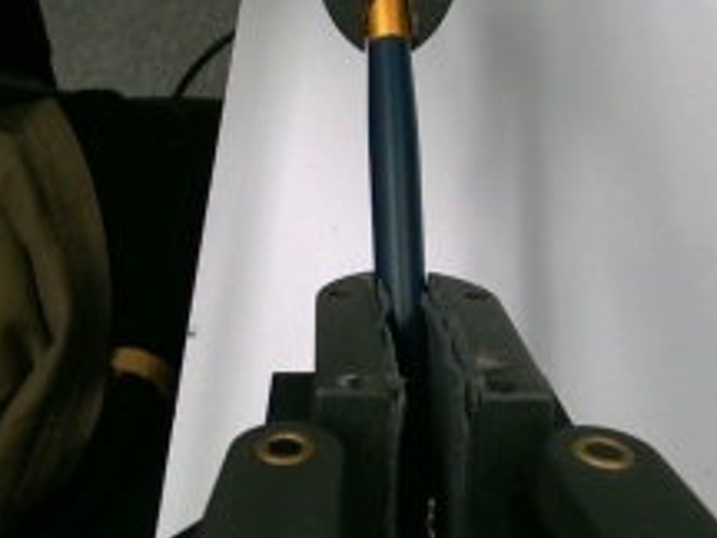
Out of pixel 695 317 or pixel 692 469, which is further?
pixel 695 317

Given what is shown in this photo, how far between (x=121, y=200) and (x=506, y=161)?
222 millimetres

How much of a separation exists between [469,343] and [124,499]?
0.27 meters

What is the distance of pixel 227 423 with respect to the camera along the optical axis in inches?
8.55

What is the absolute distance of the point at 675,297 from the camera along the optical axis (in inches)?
9.07

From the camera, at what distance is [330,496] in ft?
0.21

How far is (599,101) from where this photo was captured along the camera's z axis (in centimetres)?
26.7

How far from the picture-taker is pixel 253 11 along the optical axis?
0.962ft

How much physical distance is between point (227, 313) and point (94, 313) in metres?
0.13

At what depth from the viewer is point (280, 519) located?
0.202 ft

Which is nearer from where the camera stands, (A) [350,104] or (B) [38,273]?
(A) [350,104]

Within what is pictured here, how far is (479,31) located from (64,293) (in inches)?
8.35

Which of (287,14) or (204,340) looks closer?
(204,340)

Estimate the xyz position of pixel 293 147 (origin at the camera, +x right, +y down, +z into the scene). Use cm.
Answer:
(-2.4, -4.4, 26.3)

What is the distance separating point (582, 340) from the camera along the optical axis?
0.23 meters

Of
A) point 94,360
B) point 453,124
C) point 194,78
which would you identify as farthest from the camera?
point 194,78

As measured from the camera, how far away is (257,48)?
28.5 centimetres

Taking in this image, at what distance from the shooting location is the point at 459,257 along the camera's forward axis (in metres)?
0.24

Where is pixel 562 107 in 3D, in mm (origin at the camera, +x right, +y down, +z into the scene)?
(74, -59, 267)

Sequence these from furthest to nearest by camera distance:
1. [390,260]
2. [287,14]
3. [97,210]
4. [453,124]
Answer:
[97,210], [287,14], [453,124], [390,260]

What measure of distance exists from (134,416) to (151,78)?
0.87m

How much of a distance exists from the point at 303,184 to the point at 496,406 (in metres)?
0.19

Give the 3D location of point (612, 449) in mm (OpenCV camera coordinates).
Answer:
(25, 18, 73)
